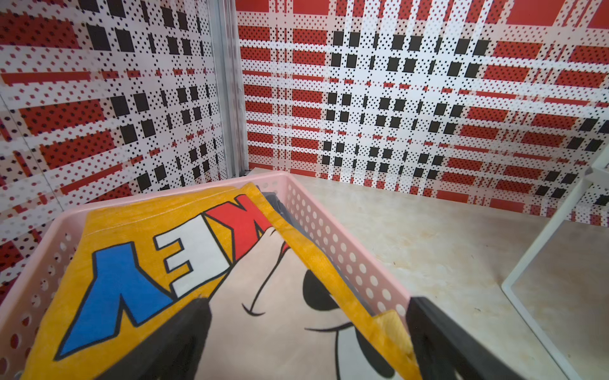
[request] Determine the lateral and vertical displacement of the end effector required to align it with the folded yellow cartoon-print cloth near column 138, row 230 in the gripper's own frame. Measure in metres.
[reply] The gripper should go 0.155 meters to the left and 0.032 meters down.
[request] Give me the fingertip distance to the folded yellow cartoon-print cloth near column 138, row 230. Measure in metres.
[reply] approx 0.184 meters
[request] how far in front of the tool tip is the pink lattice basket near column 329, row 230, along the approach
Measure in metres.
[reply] 0.136 meters along the approach axis.
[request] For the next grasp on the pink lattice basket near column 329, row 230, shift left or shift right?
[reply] The answer is right.
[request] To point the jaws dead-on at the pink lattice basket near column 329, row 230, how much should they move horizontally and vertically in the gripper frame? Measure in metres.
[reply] To line the gripper up with the pink lattice basket near column 329, row 230 in its own frame, it should move 0.025 meters to the right and 0.063 meters down.
